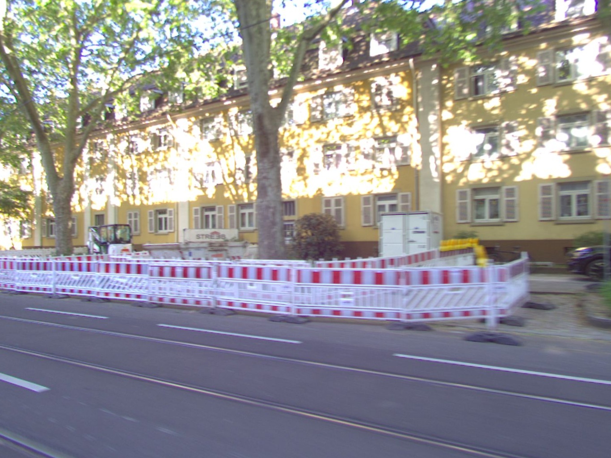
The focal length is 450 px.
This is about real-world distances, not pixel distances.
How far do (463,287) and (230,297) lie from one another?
510cm

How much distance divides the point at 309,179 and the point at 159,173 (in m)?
12.5

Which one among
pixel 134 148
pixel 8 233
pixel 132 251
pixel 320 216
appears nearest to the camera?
pixel 132 251

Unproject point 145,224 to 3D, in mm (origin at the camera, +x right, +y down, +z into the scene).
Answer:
(-11796, -285, 32198)

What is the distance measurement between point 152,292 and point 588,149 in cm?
1873

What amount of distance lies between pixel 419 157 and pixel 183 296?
1574 centimetres

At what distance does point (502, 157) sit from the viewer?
2117cm

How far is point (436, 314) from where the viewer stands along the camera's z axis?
9.72 meters

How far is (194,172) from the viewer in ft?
97.6

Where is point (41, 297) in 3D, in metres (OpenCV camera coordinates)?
(-8.45, 2.13, 13.78)

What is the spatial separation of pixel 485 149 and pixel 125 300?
1759 centimetres

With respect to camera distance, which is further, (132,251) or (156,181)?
(156,181)

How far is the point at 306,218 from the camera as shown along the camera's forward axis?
22.8 m

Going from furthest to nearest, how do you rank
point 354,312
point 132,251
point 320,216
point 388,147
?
point 320,216 > point 388,147 > point 132,251 > point 354,312

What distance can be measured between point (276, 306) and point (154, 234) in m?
23.2

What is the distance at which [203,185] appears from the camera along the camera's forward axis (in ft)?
97.1

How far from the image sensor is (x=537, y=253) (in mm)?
20356

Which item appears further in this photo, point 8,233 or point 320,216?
point 8,233

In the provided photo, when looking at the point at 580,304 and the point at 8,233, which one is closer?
the point at 580,304

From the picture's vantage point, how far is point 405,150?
22822 mm

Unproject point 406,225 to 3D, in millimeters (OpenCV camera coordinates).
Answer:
(4295, -139, 19412)

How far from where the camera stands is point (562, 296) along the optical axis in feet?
39.0

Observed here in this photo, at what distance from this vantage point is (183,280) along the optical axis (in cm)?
1023
